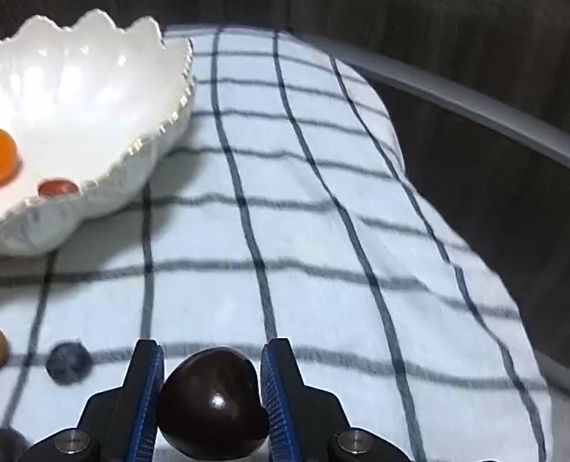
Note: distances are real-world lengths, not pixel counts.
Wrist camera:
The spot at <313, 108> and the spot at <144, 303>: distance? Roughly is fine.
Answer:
around 0.21 m
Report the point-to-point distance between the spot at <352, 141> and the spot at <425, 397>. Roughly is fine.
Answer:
around 0.20 m
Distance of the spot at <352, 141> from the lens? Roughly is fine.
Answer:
around 0.33 m
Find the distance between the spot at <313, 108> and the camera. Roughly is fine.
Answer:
around 0.36 m
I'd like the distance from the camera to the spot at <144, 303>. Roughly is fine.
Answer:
around 0.23 m
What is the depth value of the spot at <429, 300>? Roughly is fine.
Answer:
around 0.23 m
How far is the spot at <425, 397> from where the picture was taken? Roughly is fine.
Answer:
around 0.19 m
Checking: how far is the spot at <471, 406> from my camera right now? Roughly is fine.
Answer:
around 0.19 m
